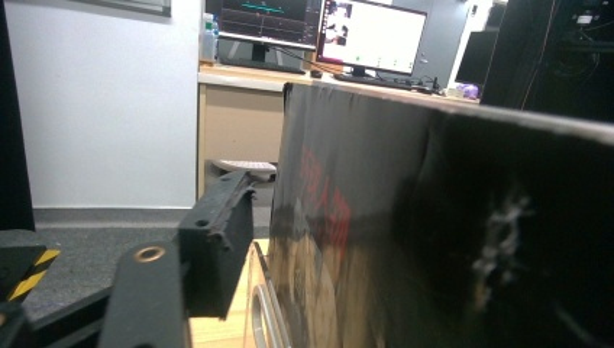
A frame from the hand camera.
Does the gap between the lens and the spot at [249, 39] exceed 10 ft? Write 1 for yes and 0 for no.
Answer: 0
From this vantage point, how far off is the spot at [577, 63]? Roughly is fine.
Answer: 4 ft
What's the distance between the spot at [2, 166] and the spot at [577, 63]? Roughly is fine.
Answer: 7 ft
